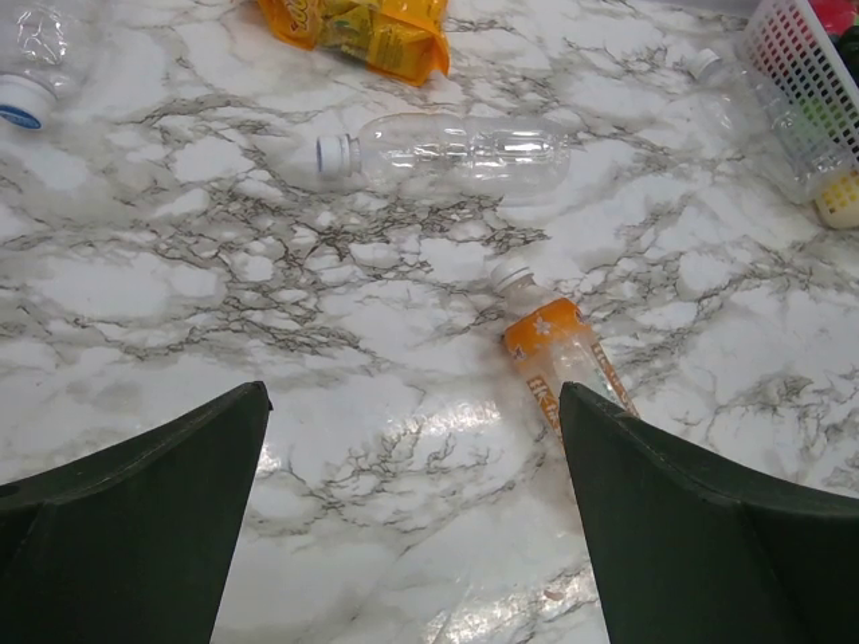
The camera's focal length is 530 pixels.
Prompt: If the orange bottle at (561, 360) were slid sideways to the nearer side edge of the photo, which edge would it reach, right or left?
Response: right

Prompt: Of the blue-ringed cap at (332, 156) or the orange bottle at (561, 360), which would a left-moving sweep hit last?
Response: the blue-ringed cap

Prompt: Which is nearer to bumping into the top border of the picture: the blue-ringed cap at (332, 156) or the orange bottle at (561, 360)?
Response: the blue-ringed cap

